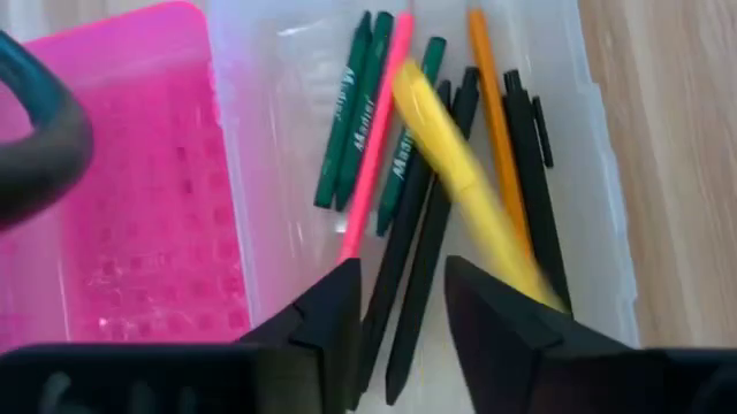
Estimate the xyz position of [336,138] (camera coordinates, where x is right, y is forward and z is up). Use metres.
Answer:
(-0.015, 0.162, 0.032)

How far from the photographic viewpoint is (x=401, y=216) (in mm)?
157

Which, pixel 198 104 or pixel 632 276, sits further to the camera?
pixel 198 104

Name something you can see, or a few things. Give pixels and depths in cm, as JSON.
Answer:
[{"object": "yellow pen", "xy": [462, 183], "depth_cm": 14.5}]

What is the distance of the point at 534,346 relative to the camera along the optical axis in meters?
0.059

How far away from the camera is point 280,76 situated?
172mm

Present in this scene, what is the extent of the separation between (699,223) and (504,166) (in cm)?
8.0

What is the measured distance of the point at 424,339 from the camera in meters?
0.163

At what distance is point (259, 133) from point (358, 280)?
102 millimetres

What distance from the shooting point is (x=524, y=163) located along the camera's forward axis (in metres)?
0.150

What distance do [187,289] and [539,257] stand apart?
163 millimetres

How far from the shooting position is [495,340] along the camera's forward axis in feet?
0.237

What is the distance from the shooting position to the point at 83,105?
0.640 ft

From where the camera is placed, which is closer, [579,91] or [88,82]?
[579,91]

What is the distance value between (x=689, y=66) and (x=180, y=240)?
23.7 cm

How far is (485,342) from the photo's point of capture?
77mm

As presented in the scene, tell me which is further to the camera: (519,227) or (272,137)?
(272,137)

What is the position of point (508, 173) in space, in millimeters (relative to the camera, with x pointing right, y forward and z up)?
(56, 151, 15)
